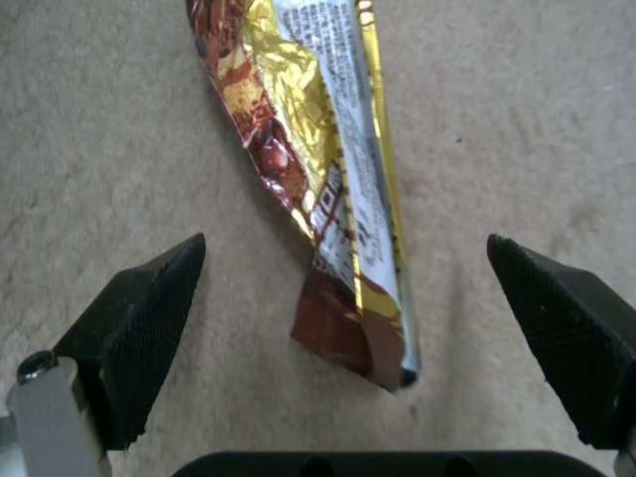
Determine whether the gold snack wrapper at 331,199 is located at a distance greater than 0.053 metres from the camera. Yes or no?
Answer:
yes
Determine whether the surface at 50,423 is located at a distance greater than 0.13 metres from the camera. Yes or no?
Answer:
no
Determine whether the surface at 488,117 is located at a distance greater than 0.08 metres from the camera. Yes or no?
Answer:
yes
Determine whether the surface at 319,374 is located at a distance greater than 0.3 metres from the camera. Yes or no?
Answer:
no
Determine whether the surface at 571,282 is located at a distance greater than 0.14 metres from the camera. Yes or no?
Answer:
no
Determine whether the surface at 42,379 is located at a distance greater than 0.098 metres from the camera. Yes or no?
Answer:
no
